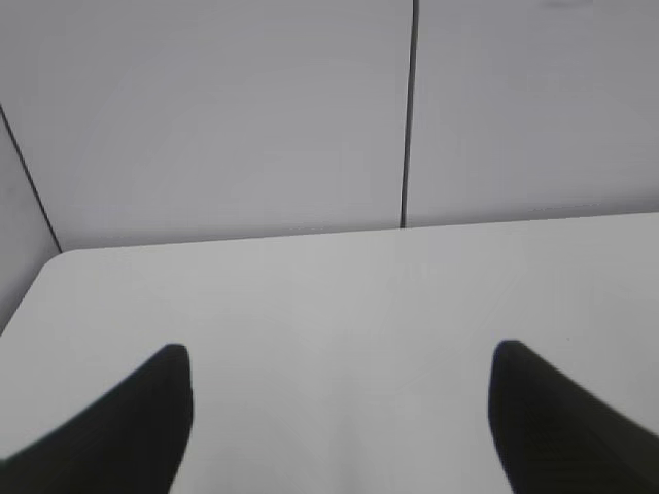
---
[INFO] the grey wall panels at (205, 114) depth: 505 mm
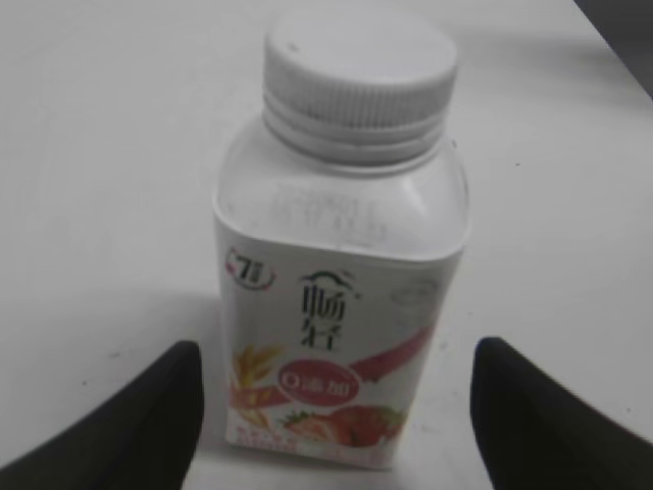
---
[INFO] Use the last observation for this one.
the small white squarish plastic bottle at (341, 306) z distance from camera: 110 mm
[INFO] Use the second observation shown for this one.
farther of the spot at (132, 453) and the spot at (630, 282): The spot at (630, 282)
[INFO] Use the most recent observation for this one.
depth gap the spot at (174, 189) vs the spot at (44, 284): 53 mm
